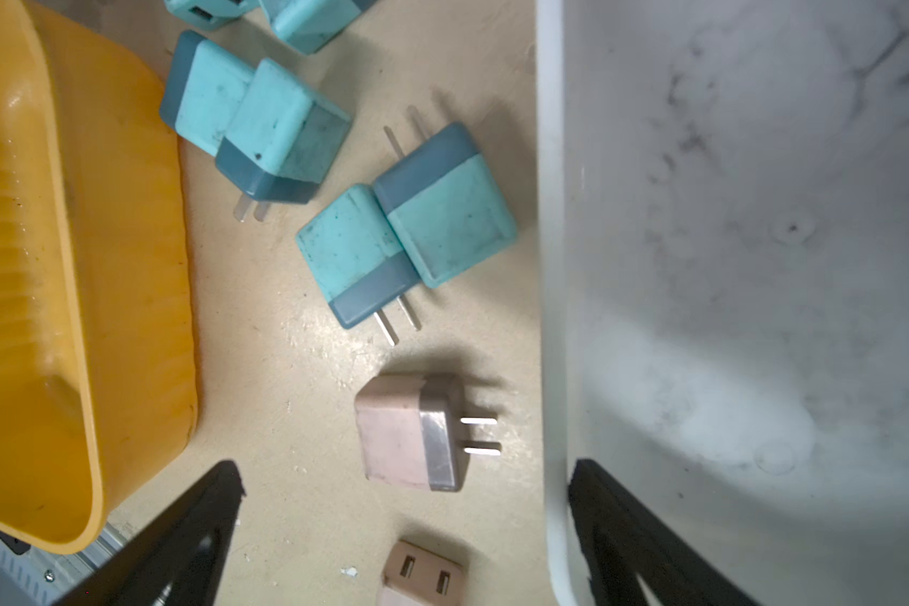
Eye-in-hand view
To center on the white tub at (733, 240), the arm must translate right.
Taken left-right from the claw, the teal plugs at (415, 229) is located 0.2 cm right.
The axial distance from the jaws to the white tub at (733, 240) is 6.0 cm.
In the pointing direction, the distance still to close between the jaws and the teal plugs at (415, 229) is 7.0 cm.
